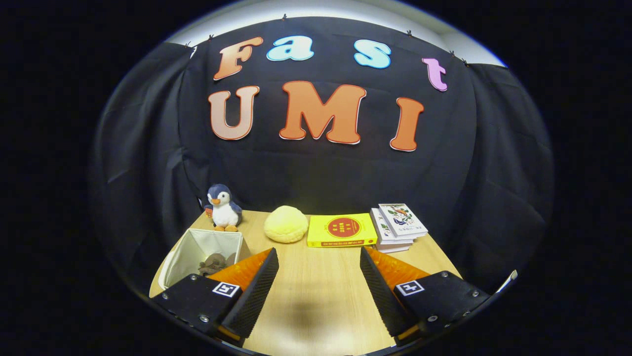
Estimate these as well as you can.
depth check: point (219,264) beyond the penguin toy at (223,207)?
No.
Between the yellow round cushion at (286,224) and the yellow book at (342,230), how far is it? A rough figure will do.
22 cm.
How far back from the lens is the wooden counter at (316,291)? A rough figure will do.
38 cm.
Give me the depth of point (360,82). A rough figure will do.
58 cm.
Compute the norm of the vector from the wooden counter at (316,291) to the penguin toy at (223,207). A rough figure will do.
50 cm.
I'd like the distance from the camera to the yellow round cushion at (286,224). A rough figure will do.
55 cm.
